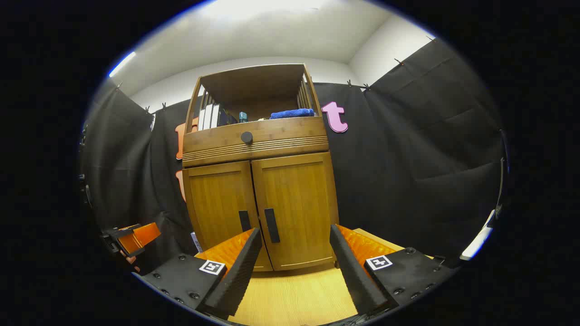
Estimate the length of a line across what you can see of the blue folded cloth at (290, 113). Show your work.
Real span ~ 18.3 cm
Opposite edges: (270, 115), (314, 111)
Apparent span = sqrt((314 - 270)**2 + (115 - 111)**2) = 44 px
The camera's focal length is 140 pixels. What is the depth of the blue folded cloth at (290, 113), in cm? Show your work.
Depth = focal length * real span / apparent span = 140 * 18.3 / 44 = 58.2 cm
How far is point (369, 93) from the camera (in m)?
1.103
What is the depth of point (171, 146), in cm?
84.8
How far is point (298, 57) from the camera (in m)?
1.789
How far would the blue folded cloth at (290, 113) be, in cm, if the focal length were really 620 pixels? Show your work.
Depth = focal length * real span / apparent span = 620 * 18.3 / 44 = 257.9 cm
